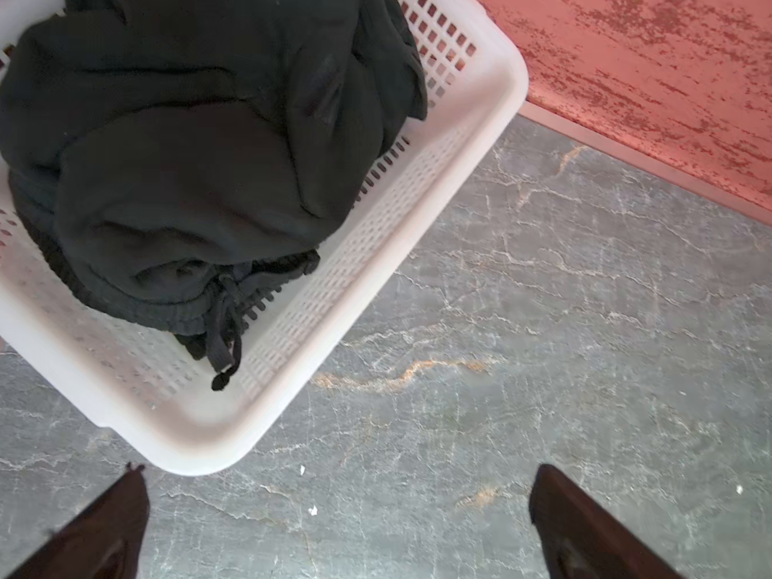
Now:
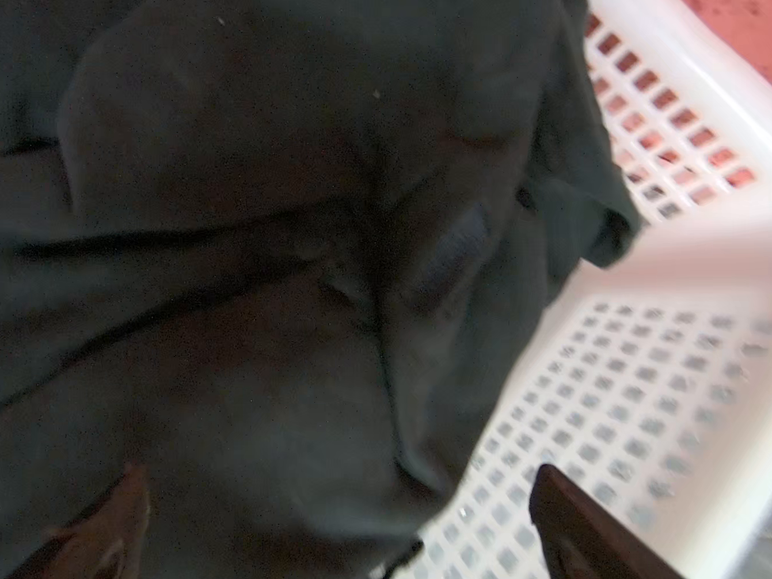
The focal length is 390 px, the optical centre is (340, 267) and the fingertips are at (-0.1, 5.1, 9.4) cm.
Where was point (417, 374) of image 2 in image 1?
[307, 152]
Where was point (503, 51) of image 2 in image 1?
out of view
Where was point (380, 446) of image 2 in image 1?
[289, 187]
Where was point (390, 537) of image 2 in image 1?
[298, 234]
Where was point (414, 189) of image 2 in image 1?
[299, 50]
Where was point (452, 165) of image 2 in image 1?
[316, 34]
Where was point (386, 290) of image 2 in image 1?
[287, 107]
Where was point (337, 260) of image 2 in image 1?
[260, 98]
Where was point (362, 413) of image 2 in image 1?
[279, 171]
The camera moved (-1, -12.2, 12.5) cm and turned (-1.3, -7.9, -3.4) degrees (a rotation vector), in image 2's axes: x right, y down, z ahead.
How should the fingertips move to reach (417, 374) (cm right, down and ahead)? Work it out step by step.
Same point in image 1: (307, 152)
Lens distortion: small, but non-square pixels can throw off triangulation
Estimated depth ≈ 15.1 cm
Right of the camera ≈ 3.0 cm
Down from the camera ≈ 3.9 cm
Offset = (right, down, depth) − fingertips = (3.0, 3.9, 15.1) − (-0.1, 5.1, 9.4) = (3.1, -1.2, 5.7) cm
Would the fingertips close on that exact spot? no
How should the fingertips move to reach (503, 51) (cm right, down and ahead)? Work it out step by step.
Same point in image 1: out of view, so can't triangulate
Estimated depth ≈ 12.9 cm
Right of the camera ≈ 5.4 cm
Down from the camera ≈ -6.7 cm
Offset = (right, down, depth) − fingertips = (5.4, -6.7, 12.9) − (-0.1, 5.1, 9.4) = (5.5, -11.8, 3.5) cm
Would the fingertips close on that exact spot? no
